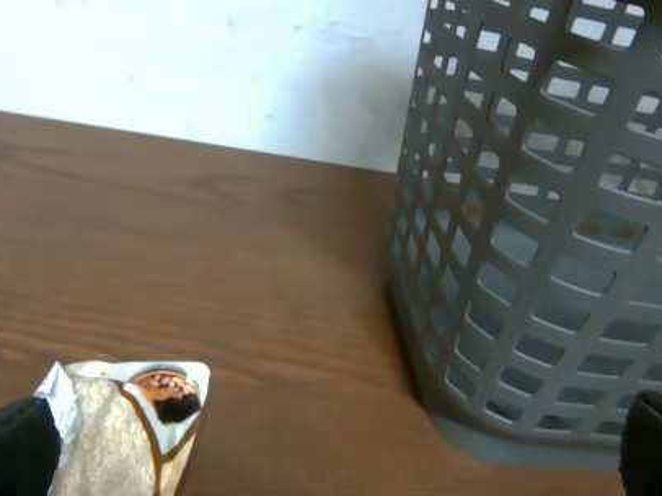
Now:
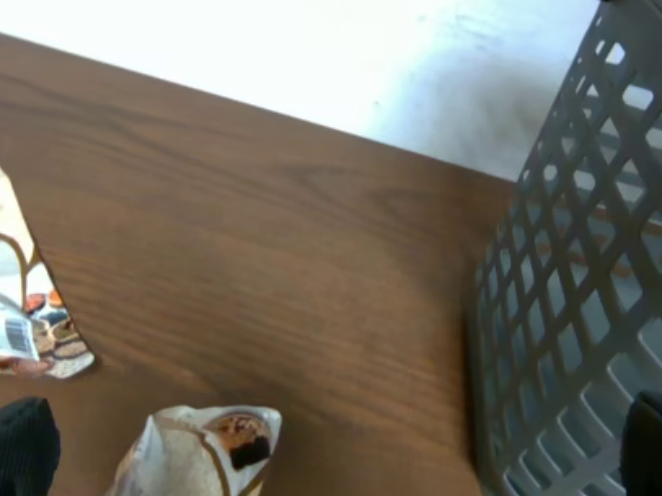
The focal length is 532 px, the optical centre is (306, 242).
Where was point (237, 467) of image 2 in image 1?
[164, 420]
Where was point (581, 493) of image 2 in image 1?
[518, 353]
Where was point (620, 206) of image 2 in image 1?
[484, 63]
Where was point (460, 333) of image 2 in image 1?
[383, 294]
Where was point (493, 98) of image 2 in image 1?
[375, 97]
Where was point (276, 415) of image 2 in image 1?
[202, 368]
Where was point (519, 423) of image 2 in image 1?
[447, 318]
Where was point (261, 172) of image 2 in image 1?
[164, 183]
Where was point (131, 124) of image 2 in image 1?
[22, 155]
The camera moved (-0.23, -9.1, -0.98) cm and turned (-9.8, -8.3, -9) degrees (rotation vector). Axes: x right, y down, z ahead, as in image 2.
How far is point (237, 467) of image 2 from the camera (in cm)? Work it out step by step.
In image 1: (164, 420)
Lens distortion: small
With the camera's turn undone = (164, 420) rotated by (9.8, 8.3, 9) degrees = (230, 303)
Disparity in y = 303 - 467 = -164 px
Pixels from centre = 303 - 242 = 61 px
Depth = (focal length * move down - pixels from centre * move ahead) / disparity = (532 * (-9.1) - 61 * (-0.98)) / (-164) = (-4841.2 - (-59.78)) / (-164) = -4781.42 / (-164) = 29.2 cm
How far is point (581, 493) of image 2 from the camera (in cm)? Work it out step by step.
In image 1: (518, 353)
Lens distortion: small
With the camera's turn undone = (518, 353) rotated by (9.8, 8.3, 9) degrees = (592, 304)
Disparity in y = 304 - 493 = -189 px
Pixels from centre = 304 - 242 = 62 px
Depth = (focal length * move down - pixels from centre * move ahead) / disparity = (532 * (-9.1) - 62 * (-0.98)) / (-189) = (-4841.2 - (-60.76)) / (-189) = -4780.44 / (-189) = 25.3 cm
